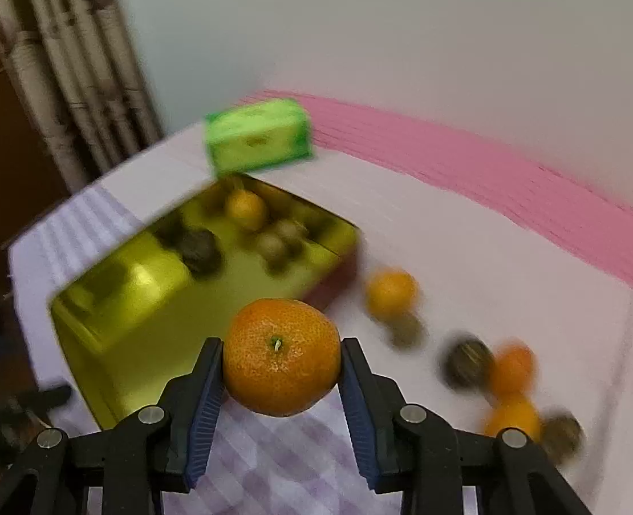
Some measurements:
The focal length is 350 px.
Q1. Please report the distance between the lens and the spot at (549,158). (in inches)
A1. The spot at (549,158) lies at roughly 15.0 inches from the camera.

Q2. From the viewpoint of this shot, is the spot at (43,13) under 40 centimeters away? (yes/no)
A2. no

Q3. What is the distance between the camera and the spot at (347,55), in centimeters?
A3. The spot at (347,55) has a depth from the camera of 50.7 centimeters.

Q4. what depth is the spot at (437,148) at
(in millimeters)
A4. Along the camera's viewing axis, the spot at (437,148) is 437 millimeters out.

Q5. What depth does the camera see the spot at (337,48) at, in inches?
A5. From where the picture was taken, the spot at (337,48) is about 20.0 inches away.

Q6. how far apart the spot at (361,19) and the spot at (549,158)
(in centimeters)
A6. The direct distance between the spot at (361,19) and the spot at (549,158) works out to 33.4 centimeters.

